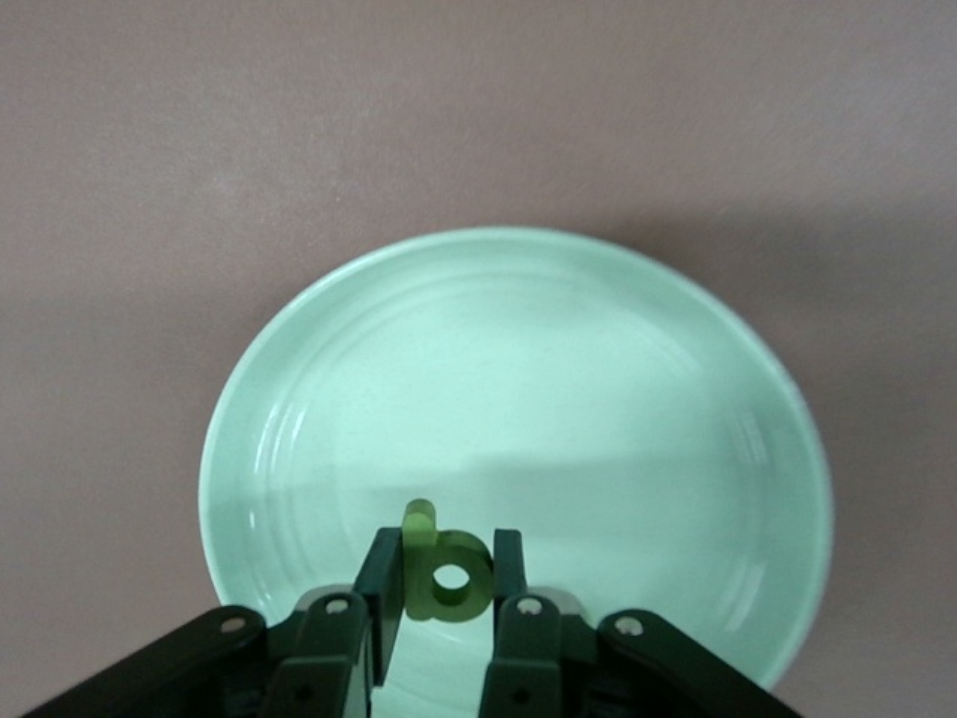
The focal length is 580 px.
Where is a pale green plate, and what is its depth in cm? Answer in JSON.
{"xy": [543, 382], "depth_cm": 19.3}
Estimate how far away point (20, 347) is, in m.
0.21
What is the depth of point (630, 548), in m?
0.21
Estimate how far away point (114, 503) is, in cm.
22.4
